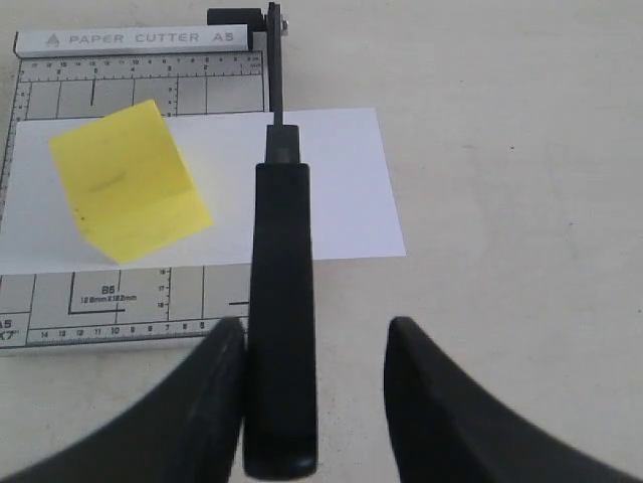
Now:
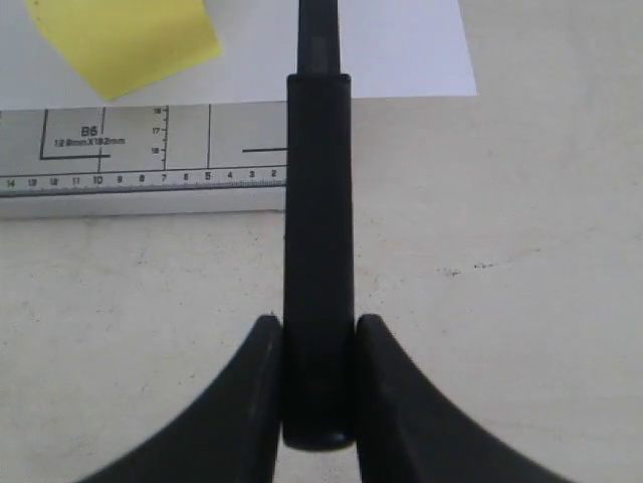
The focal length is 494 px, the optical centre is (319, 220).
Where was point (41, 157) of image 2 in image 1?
[70, 312]
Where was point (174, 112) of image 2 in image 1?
[175, 272]
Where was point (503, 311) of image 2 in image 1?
hidden
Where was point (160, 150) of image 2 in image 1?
[164, 304]
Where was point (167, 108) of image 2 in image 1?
[170, 269]
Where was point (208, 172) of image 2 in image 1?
[202, 322]
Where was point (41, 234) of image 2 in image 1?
[61, 367]
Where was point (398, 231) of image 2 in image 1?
[351, 358]
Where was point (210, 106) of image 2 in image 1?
[204, 267]
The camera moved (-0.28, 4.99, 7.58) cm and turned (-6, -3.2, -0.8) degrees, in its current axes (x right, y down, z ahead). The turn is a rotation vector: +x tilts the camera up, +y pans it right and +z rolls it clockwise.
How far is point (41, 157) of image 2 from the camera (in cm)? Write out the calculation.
In image 1: (70, 312)
Lens distortion: small
Without the rotation = (70, 312) rotated by (6, 3.2, 0.8) degrees = (106, 254)
Shift in y = 254 - 157 = 97 px
Pixels from centre = 254 - 220 = 34 px
Depth = (focal length × move down - pixels from centre × move ahead) / shift = (494 × 4.99 - 34 × 7.58) / 97 = (2465.06 - 257.72) / 97 = 2207.34 / 97 = 22.8 cm
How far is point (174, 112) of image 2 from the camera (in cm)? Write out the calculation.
In image 1: (175, 272)
Lens distortion: small
Without the rotation = (175, 272) rotated by (6, 3.2, 0.8) degrees = (205, 218)
Shift in y = 218 - 112 = 106 px
Pixels from centre = 218 - 220 = -2 px
Depth = (focal length × move down - pixels from centre × move ahead) / shift = (494 × 4.99 - (-2) × 7.58) / 106 = (2465.06 - (-15.16)) / 106 = 2480.22 / 106 = 23.4 cm
